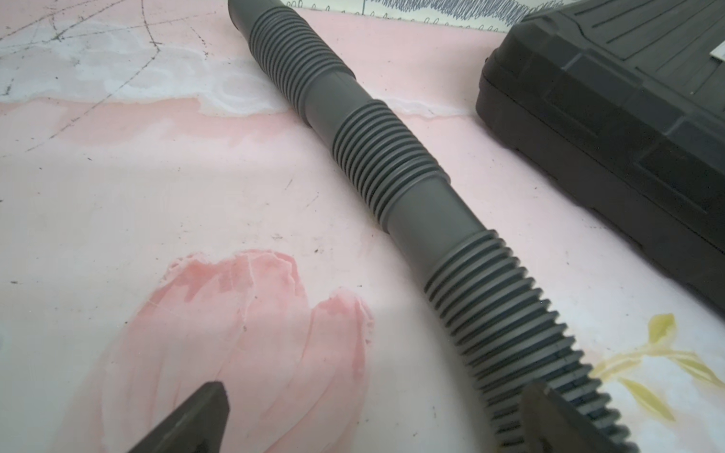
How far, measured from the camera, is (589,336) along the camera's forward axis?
17.7cm

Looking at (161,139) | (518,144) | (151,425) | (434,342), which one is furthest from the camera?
(518,144)

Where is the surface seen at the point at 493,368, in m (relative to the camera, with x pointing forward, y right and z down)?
(0.130, 0.053, 0.053)

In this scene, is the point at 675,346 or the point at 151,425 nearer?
the point at 151,425

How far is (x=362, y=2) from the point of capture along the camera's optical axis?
1.226 feet

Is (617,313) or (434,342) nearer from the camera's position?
(434,342)

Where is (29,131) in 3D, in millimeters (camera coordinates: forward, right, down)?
(203, -204, -55)

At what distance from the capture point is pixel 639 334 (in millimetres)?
181

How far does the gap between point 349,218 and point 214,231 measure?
76 millimetres

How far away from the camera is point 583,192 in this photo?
0.715 ft

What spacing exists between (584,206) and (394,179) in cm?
16.0

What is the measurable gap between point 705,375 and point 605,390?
0.066 metres

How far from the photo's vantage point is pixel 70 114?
0.215 metres

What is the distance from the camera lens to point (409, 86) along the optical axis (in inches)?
11.25

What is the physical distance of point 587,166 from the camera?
20.4 centimetres

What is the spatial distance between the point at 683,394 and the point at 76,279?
0.310 metres

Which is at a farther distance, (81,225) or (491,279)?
(81,225)

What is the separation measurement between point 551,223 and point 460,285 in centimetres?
11.8

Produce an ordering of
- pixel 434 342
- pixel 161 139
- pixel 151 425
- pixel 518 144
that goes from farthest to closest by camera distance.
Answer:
pixel 518 144 → pixel 161 139 → pixel 434 342 → pixel 151 425

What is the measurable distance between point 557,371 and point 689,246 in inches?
5.48

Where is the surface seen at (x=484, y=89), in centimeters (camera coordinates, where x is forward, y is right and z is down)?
(24.0, 9.3, -9.8)

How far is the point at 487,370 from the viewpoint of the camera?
0.431ft

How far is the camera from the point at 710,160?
0.533 feet
